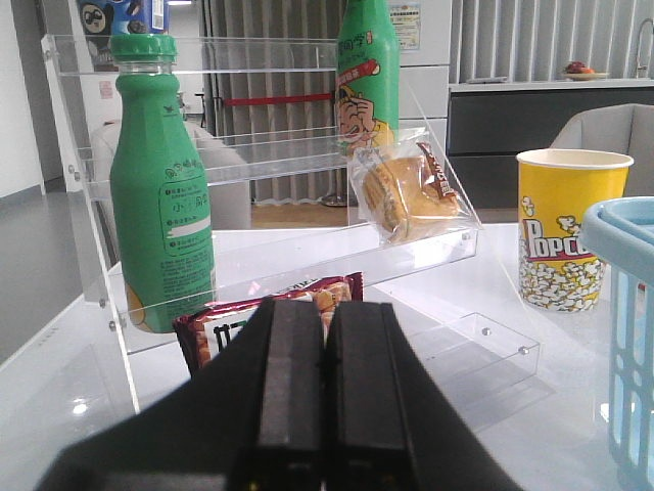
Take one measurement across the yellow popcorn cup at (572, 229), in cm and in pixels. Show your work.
Real size ~ 19.8 cm
Endpoints: (569, 311), (575, 150)
Size in the image = sqrt((575 - 569)**2 + (311 - 150)**2) = 161 px
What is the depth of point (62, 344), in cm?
55.6
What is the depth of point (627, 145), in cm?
158.6
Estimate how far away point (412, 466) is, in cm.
6.7
